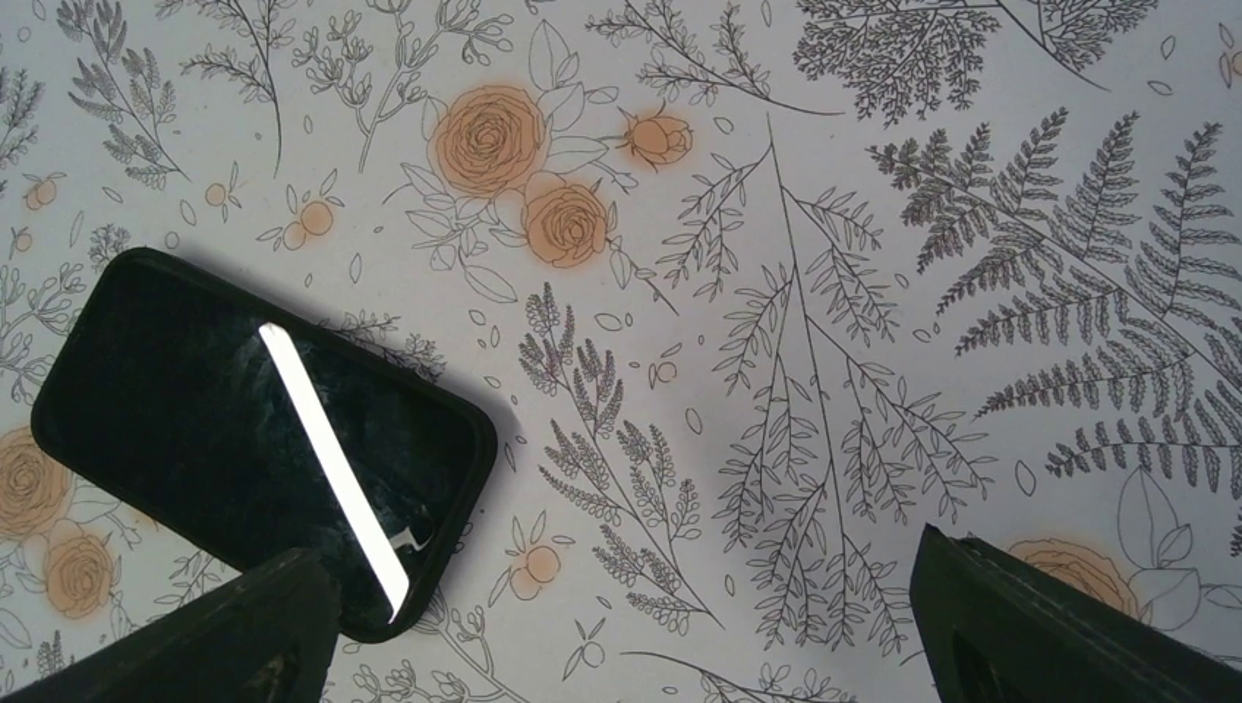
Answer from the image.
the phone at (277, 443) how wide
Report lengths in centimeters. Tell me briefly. I'd say 7.6cm.
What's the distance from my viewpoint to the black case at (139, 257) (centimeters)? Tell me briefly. Roughly 20.9cm.
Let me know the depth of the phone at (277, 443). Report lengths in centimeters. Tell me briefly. About 19.3cm.
